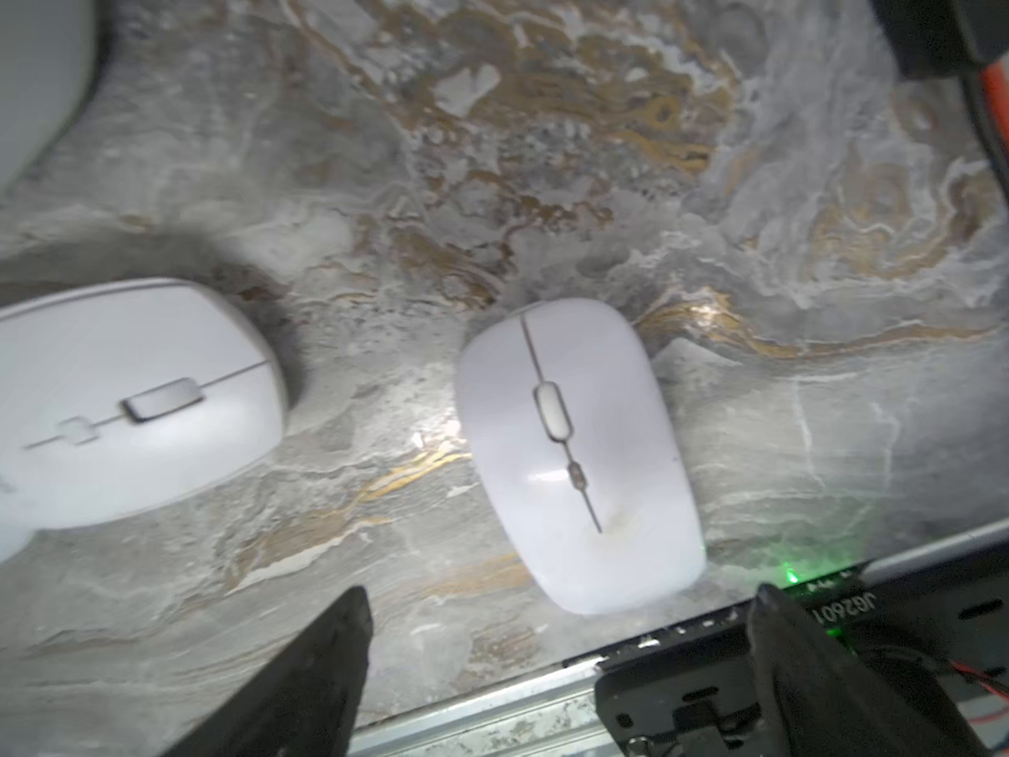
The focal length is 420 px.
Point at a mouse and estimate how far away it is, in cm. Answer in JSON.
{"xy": [564, 419], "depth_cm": 11.0}
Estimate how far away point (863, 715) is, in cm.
6.3
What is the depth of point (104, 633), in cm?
17.2
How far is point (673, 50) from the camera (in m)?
0.10
